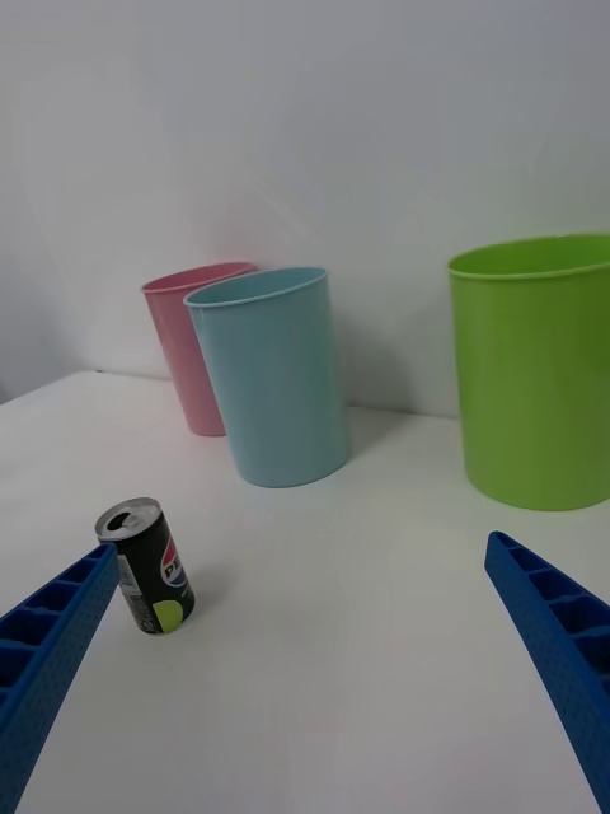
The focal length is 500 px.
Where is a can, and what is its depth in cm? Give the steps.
Pixel: (145, 565)
Edges: (121, 502), (172, 631)
Apparent size = sqrt((172 - 121)**2 + (631 - 502)**2) = 139 px
Physical size ~ 11.6 cm
Distance = focal length * physical size / apparent size = 500 * 11.6 / 139 = 41.7 cm
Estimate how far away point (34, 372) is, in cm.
138.0
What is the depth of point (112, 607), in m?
0.452
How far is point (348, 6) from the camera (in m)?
0.520
